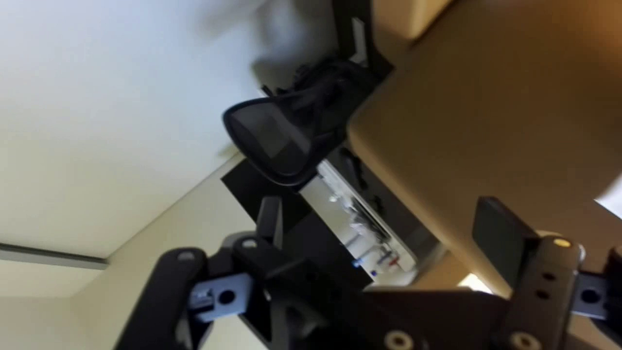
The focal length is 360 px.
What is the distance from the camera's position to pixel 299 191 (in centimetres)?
238.0

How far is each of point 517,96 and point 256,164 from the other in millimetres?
942

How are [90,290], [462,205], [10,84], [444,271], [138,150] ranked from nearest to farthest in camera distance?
1. [462,205]
2. [444,271]
3. [10,84]
4. [138,150]
5. [90,290]

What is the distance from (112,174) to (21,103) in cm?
66.1

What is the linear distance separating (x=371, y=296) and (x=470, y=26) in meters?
0.520

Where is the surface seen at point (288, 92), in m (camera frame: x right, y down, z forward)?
(-0.107, -0.353, 1.513)

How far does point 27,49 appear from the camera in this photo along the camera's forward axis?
1335mm

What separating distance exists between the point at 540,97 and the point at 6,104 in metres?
1.824

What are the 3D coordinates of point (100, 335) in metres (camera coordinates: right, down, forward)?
(-1.465, 1.103, 2.456)

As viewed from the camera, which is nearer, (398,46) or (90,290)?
(398,46)

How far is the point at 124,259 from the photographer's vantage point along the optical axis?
261.3cm

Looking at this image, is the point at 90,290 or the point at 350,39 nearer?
the point at 350,39

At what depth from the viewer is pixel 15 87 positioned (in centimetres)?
140.9

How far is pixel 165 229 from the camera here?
102.40 inches

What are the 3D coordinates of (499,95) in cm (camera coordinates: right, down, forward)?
(24.4, -10.6, 46.9)

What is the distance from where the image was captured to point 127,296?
2.508 m

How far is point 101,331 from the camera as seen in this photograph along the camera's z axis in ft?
8.091

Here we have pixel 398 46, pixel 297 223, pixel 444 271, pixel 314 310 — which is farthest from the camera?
pixel 297 223

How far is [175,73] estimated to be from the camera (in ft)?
5.884

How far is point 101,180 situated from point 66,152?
30.9 cm

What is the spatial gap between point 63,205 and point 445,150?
220.8 centimetres

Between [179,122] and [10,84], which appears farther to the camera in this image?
[179,122]

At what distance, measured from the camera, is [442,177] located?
20.00 inches
